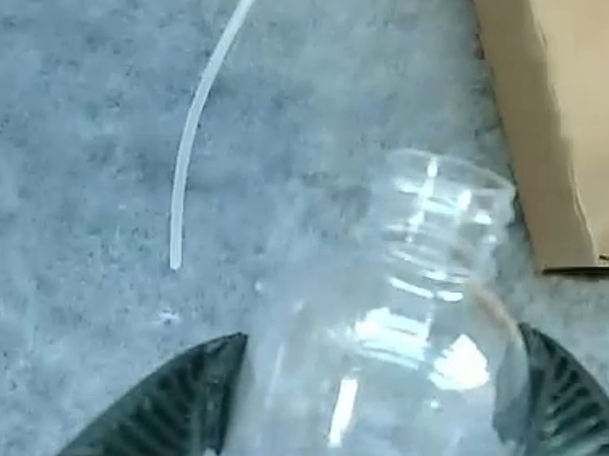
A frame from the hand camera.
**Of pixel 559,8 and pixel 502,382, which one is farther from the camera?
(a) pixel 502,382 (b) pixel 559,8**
(b) pixel 559,8

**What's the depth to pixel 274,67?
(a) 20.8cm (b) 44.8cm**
(a) 20.8cm

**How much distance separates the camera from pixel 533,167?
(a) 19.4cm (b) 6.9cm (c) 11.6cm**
(a) 19.4cm

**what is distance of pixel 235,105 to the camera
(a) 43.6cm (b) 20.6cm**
(b) 20.6cm

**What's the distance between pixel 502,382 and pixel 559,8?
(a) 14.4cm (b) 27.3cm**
(a) 14.4cm

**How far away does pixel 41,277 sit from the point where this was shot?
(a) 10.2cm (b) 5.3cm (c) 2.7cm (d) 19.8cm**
(d) 19.8cm

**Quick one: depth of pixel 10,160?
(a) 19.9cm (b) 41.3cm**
(a) 19.9cm

